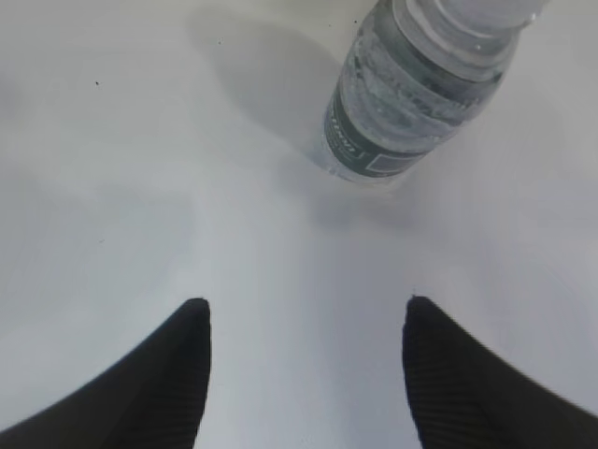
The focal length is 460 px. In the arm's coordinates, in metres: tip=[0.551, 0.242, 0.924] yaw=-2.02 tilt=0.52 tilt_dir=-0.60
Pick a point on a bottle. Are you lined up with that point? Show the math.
Bottle: pixel (426, 63)
Spot straight below the gripper: (282, 302)
Gap right in the picture: about 0.038 m
Gap up in the picture: about 0.082 m
Picture right, in the arm's axes = (cos(yaw), sin(yaw)) = (cos(-2.02), sin(-2.02)) = (-0.434, -0.901)
Picture up, in the arm's axes = (-sin(yaw), cos(yaw)) = (0.901, -0.434)
Move = gap right * picture right + gap up * picture up = 0.038 * (-0.434, -0.901) + 0.082 * (0.901, -0.434) = (0.057, -0.070) m
New position = tip + move = (0.551, 0.242) + (0.057, -0.070) = (0.608, 0.172) m
Length of the move = sqrt(0.057^2 + (-0.070)^2) = 0.090 m
Lined up (within 0.02 m)? 0.090 >= 0.02, so no
